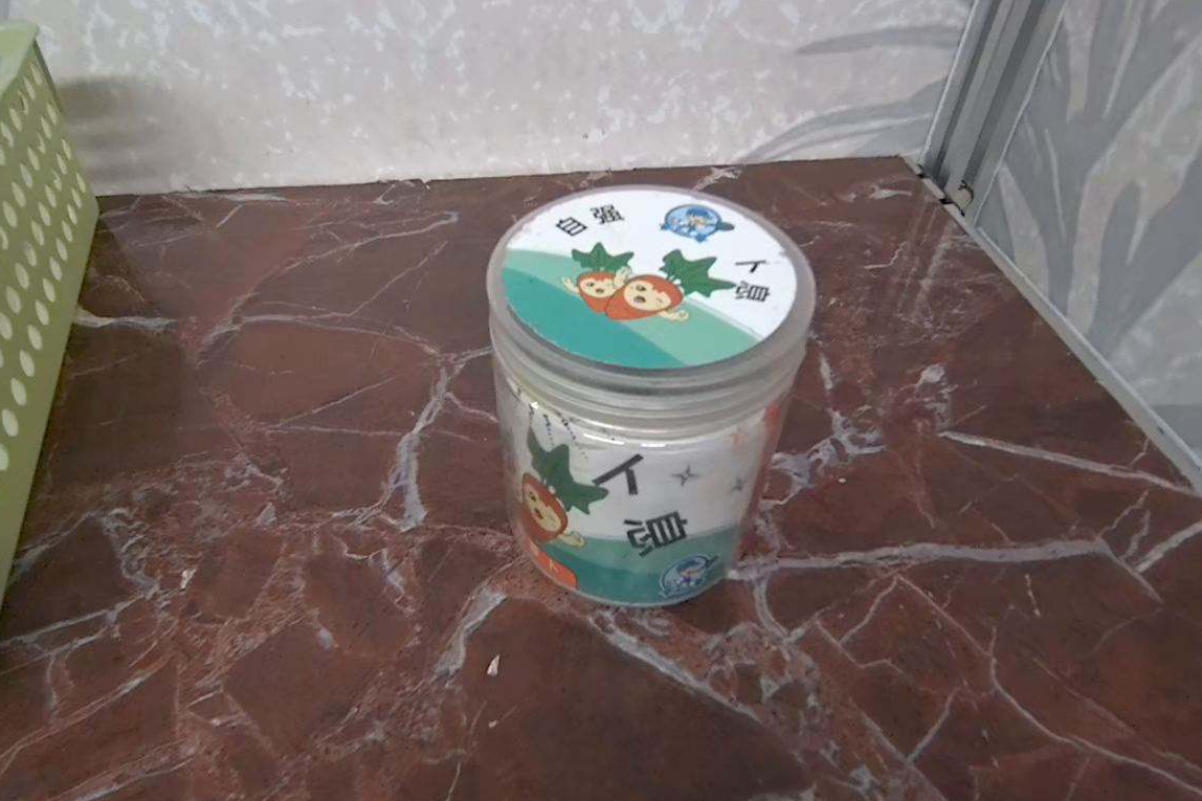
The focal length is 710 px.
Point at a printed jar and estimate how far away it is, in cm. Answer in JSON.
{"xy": [648, 288], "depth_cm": 17.8}
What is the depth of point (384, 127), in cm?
41.5
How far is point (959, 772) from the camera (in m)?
0.184
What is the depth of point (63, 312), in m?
0.296
